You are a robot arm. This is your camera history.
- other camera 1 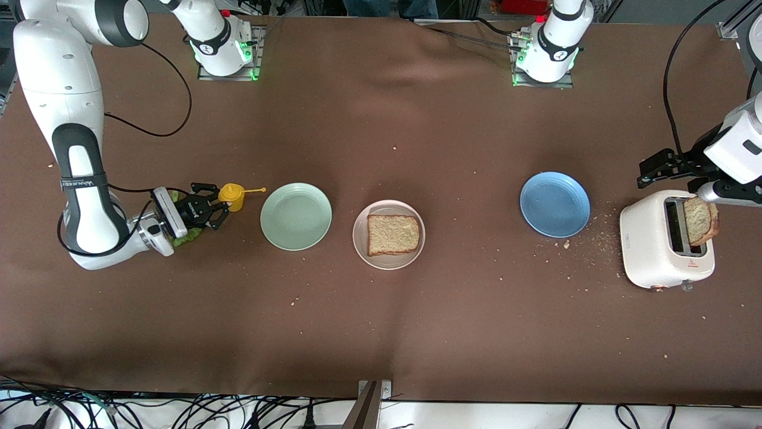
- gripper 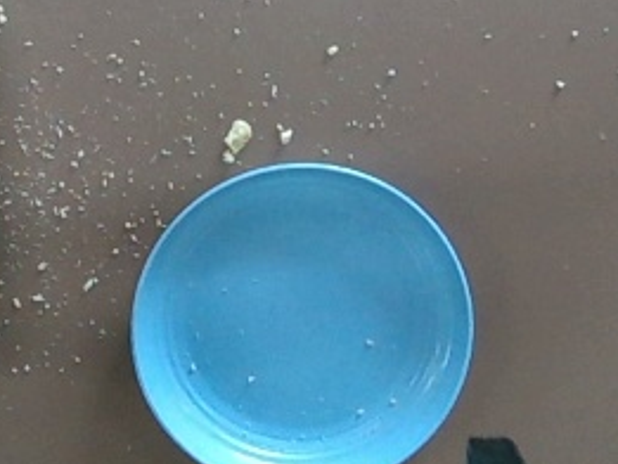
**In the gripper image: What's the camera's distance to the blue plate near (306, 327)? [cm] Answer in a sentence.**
The photo places the blue plate near (306, 327) at a depth of 56.1 cm.

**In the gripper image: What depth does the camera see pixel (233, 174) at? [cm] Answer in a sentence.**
The estimated depth of pixel (233, 174) from the camera is 54.2 cm.

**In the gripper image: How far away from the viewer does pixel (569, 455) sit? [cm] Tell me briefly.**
The photo places pixel (569, 455) at a depth of 59.8 cm.

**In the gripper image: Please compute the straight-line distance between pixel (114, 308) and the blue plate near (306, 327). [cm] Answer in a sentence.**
Pixel (114, 308) and the blue plate near (306, 327) sit about 11.5 cm from each other.

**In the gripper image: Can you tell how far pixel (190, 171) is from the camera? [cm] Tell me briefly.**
The distance between the lens and pixel (190, 171) is 54.0 cm.

